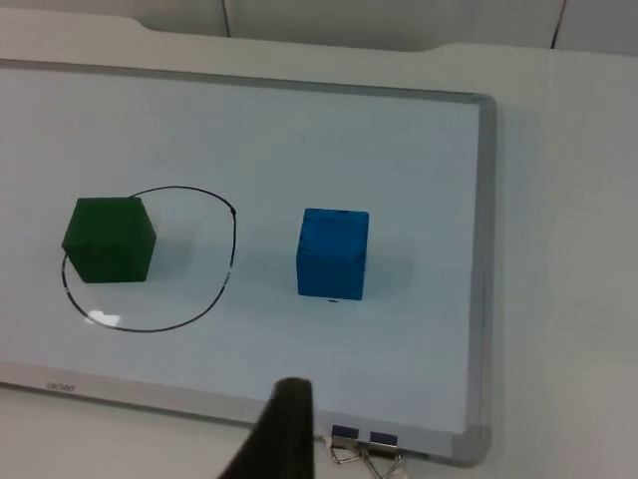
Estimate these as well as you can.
Prompt: Would the circle sit on the right once the photo is rotated through 180 degrees?
Response: Yes

Prompt: Is the circle lost if only the left half of the frame is kept?
Response: No

Prompt: Suppose the green cube seen at column 110, row 239 leans over sideways onto the metal binder clip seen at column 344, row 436. Which side of the green cube seen at column 110, row 239 should be propped, left or right, camera's view?
Response: Right

Prompt: With a horizontal ruler's zero at the left edge of the photo, which has the larger reading, the green cube seen at column 110, row 239 or the metal binder clip?
Response: The metal binder clip

